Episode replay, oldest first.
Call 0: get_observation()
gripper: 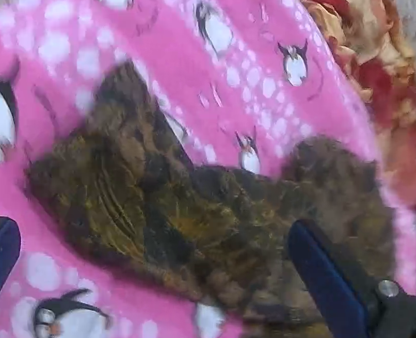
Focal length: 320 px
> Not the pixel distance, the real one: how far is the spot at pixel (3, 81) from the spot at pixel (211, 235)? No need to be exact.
about 152 mm
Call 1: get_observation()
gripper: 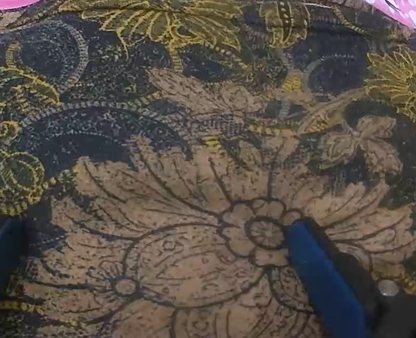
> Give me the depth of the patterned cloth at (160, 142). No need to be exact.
about 119 mm
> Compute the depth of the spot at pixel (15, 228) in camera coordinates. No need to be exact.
about 87 mm
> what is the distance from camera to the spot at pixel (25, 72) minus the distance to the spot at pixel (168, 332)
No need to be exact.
about 34 mm
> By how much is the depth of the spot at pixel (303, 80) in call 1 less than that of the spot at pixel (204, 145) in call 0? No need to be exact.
79 mm
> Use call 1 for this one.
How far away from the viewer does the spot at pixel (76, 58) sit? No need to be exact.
about 131 mm
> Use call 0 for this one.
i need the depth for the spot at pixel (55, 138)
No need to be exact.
about 150 mm
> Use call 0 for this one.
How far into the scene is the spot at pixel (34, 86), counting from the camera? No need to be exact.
about 145 mm
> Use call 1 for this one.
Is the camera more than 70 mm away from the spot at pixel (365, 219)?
yes
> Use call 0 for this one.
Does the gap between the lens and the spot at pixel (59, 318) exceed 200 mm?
no
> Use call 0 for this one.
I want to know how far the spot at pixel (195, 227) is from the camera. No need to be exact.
about 197 mm
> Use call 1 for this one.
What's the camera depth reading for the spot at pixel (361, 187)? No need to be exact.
about 129 mm
